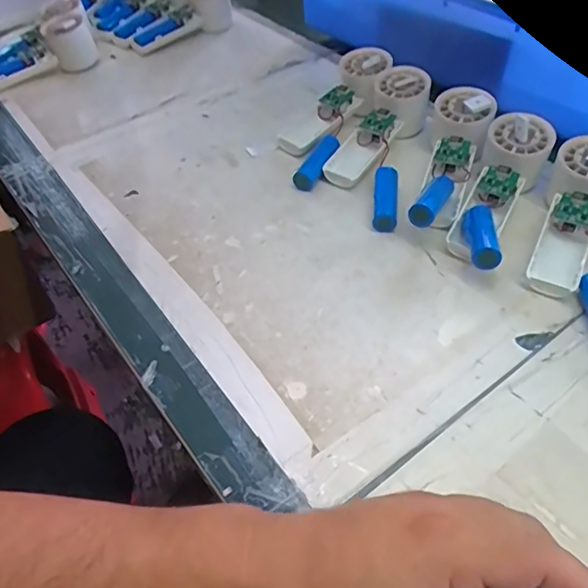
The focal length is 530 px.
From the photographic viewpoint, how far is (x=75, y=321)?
1382 mm

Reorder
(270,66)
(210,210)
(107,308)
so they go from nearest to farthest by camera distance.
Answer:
1. (107,308)
2. (210,210)
3. (270,66)

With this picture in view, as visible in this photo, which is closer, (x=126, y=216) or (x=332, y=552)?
(x=332, y=552)

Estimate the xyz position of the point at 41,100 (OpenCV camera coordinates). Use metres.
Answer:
(-0.322, -0.247, 0.677)

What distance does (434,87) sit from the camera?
0.550 meters

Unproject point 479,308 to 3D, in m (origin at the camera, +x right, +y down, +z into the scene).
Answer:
(0.145, 0.011, 0.416)

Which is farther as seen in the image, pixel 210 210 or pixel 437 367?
pixel 210 210

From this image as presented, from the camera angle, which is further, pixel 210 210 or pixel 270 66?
pixel 270 66

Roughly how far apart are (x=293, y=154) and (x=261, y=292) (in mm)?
181

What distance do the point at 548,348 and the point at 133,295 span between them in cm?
32.8

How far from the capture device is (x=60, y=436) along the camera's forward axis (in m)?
0.565

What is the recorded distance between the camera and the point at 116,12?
0.751 meters

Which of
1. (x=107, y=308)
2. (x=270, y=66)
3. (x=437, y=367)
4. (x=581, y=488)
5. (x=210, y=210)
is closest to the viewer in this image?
(x=581, y=488)

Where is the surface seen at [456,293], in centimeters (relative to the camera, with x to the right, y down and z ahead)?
(13.0, 0.0, 42.8)

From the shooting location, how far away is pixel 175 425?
0.359 metres

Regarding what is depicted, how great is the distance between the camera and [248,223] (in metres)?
0.488

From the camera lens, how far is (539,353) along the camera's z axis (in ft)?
1.263

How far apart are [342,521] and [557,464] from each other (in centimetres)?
16.9

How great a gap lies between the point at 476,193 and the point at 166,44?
49.0cm

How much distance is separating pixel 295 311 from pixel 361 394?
0.295ft

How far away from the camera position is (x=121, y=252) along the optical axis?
476mm

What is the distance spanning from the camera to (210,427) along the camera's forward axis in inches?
13.97

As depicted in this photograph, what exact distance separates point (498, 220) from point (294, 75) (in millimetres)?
343
